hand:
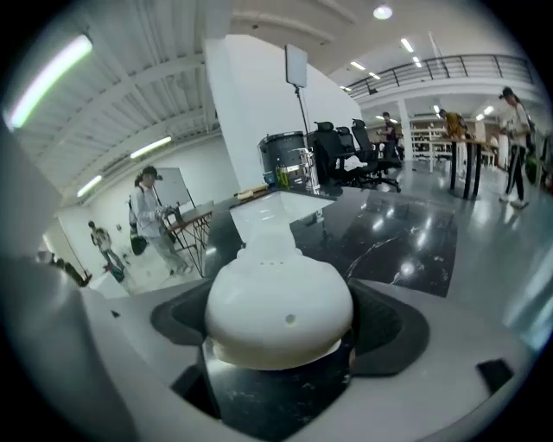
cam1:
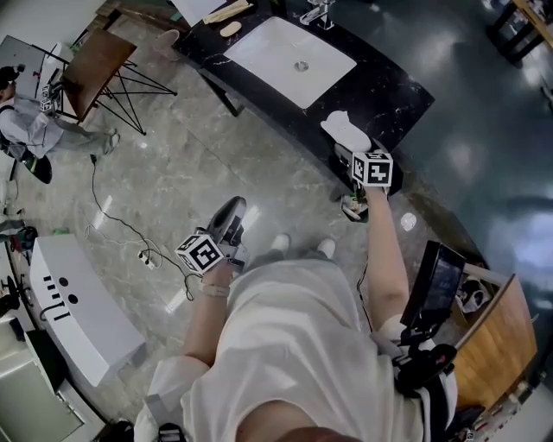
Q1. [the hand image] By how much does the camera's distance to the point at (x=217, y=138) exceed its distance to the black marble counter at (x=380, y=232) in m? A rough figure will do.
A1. ~3.7 m

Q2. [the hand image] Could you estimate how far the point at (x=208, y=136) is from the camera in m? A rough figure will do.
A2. ~3.7 m

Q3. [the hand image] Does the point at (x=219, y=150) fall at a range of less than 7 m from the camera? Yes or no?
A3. Yes

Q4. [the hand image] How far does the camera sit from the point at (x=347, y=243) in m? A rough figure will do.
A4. ~0.2 m

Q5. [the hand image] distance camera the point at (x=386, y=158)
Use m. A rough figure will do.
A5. ~1.5 m

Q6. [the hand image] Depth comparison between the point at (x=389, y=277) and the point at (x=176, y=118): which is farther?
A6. The point at (x=176, y=118)

